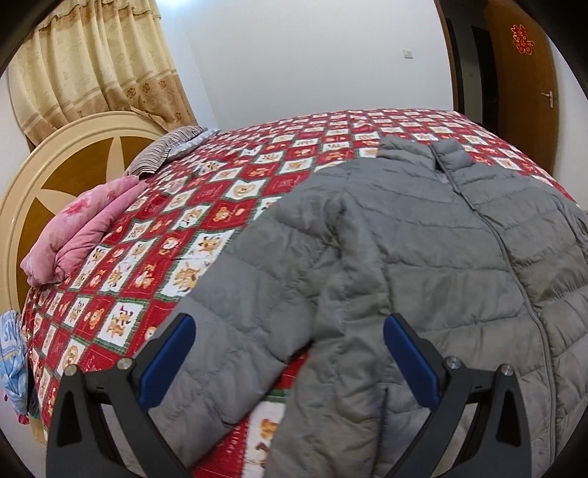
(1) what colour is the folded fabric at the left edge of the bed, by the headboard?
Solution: It's pink.
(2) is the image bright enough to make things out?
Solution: Yes, the room is brightly lit and things are easy to see.
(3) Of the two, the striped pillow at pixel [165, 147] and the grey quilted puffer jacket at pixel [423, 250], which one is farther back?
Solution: The striped pillow
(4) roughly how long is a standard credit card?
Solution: About 8.6 cm.
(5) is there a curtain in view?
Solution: Yes, there's one at the top left.
